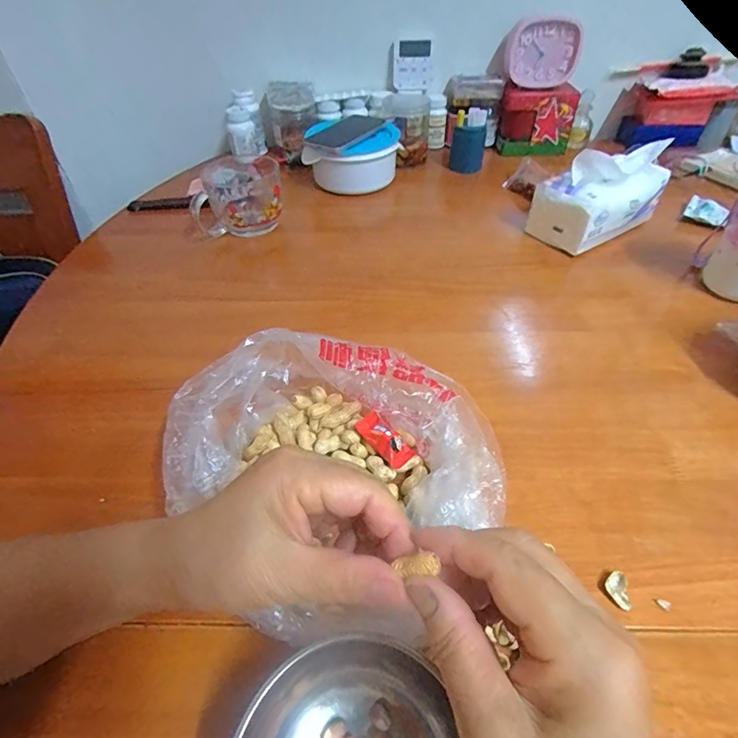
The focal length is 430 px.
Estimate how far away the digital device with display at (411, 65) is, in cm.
78.1
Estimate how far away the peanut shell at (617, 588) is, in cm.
28.5
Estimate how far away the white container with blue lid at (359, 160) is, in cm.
73.5
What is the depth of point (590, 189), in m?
0.523
